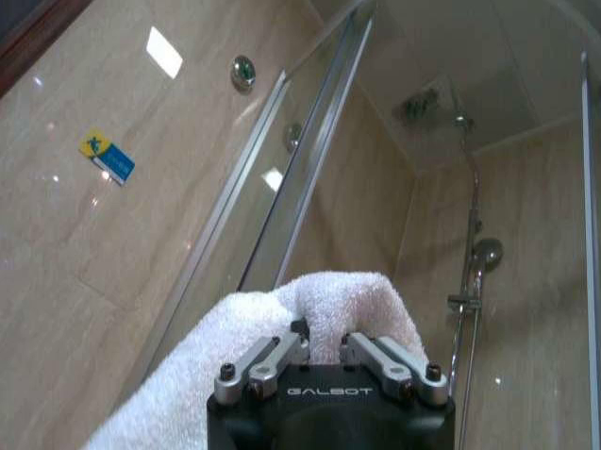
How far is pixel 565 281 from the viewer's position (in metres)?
0.931

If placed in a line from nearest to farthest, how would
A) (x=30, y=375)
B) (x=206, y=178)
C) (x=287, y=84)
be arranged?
1. (x=30, y=375)
2. (x=206, y=178)
3. (x=287, y=84)

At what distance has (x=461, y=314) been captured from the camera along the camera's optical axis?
111.4 centimetres

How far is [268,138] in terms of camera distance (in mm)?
1142

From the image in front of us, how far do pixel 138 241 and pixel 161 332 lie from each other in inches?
8.07

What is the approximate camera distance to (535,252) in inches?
40.68

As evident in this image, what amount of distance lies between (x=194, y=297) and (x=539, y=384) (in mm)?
1015

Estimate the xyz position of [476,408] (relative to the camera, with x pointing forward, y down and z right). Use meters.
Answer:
(0.947, 0.434, 0.556)

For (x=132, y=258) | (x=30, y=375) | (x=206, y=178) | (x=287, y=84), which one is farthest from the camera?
(x=287, y=84)

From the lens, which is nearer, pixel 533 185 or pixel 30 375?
pixel 30 375

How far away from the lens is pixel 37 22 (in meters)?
0.797

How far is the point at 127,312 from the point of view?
83.9 centimetres

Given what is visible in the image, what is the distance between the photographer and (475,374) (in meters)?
0.993

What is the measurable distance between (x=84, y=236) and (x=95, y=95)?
0.992ft

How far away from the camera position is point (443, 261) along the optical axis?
1.274m

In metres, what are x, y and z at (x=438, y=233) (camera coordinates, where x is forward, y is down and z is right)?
(1.361, 0.028, 0.618)

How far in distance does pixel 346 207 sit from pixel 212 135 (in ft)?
2.010

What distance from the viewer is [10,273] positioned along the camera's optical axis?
0.719 metres

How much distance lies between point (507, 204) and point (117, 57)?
4.646ft

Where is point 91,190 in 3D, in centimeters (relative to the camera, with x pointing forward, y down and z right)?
(83.6, -7.1, -56.6)

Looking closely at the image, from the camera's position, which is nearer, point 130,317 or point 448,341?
point 130,317

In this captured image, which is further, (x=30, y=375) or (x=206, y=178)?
(x=206, y=178)

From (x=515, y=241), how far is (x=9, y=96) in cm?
155.8
